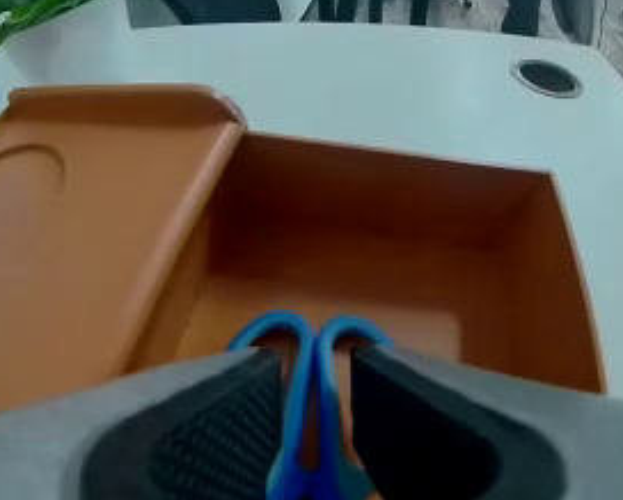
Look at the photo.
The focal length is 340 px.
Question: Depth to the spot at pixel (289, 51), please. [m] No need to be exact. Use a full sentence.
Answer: The spot at pixel (289, 51) lies at roughly 0.30 m from the camera.

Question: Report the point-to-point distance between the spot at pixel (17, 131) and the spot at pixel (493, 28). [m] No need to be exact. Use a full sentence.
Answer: The direct distance between the spot at pixel (17, 131) and the spot at pixel (493, 28) works out to 2.59 m.

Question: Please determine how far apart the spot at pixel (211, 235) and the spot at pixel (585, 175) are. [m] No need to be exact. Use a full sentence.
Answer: As the crow flies, the spot at pixel (211, 235) to the spot at pixel (585, 175) is 0.23 m.

